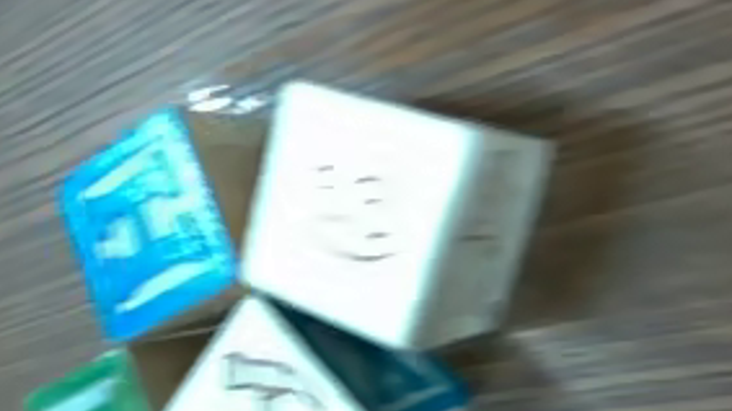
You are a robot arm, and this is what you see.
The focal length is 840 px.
Input: what is distance of the large white cube at <368, 213> to the camera
Tell me briefly.
Output: Roughly 11.1 cm.
Input: Determine whether the teal cube at <402, 389> is positioned farther from the camera than the spot at <19, 34>.
Output: no
Input: Are the camera and the blue cube at <148, 226> separated by more than 7 cm?
Output: yes
Input: i need the depth for the spot at <407, 76>
Tell me briefly.
Output: It's 14.2 cm away.
Input: What distance is the spot at <549, 308> from the camera at? Tell me briefly.
Output: About 13.0 cm.
Input: distance camera the spot at <3, 29>
Tell me briefly.
Output: The spot at <3, 29> sits about 19.5 cm away.
Input: Is the spot at <133, 360> in front of the spot at <40, 81>, as seen from the camera?
Output: yes
